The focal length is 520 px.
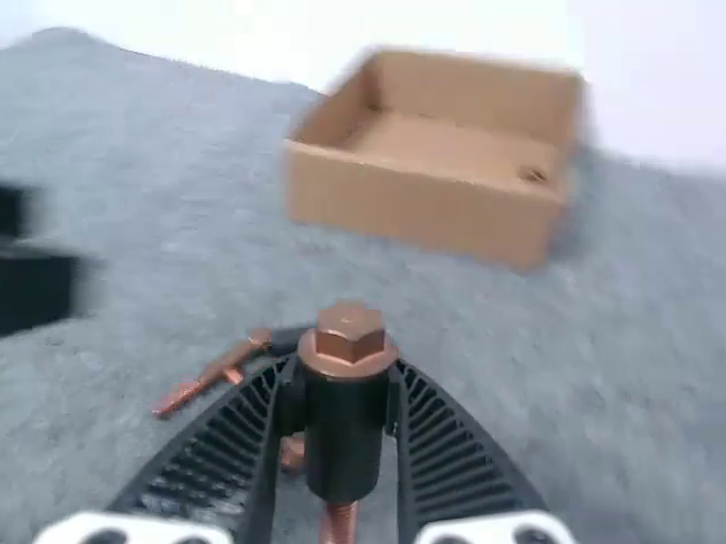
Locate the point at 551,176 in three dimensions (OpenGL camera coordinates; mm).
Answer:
(153, 77, -418)

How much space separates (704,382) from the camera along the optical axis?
288 mm

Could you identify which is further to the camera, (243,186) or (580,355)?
(243,186)

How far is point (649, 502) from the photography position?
0.246 m

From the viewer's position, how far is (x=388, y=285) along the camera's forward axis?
0.346 metres

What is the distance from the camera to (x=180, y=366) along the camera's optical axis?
30.7cm

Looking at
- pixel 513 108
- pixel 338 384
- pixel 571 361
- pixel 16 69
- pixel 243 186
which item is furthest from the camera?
pixel 16 69

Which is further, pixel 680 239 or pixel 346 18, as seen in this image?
pixel 346 18

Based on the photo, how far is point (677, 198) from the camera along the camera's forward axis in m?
0.403

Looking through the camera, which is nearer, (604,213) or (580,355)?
(580,355)

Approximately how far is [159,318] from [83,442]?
3.29 inches

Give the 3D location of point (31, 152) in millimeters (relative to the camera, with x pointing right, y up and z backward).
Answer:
(-291, 105, -464)

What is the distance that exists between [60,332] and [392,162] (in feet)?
0.766

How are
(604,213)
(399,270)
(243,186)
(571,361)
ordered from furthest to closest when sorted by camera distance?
(243,186)
(604,213)
(399,270)
(571,361)

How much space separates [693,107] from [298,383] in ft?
1.488

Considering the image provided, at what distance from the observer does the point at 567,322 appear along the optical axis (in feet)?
1.051

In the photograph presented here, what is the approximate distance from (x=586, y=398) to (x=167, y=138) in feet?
1.319

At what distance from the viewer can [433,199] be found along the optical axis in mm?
341

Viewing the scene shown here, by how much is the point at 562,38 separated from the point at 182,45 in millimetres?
423

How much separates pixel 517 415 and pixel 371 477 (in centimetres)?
17.1

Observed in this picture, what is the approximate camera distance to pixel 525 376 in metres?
0.295

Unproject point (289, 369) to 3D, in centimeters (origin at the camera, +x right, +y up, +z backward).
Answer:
(-1.6, -2.1, -11.3)

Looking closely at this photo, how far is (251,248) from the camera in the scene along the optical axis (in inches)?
14.68
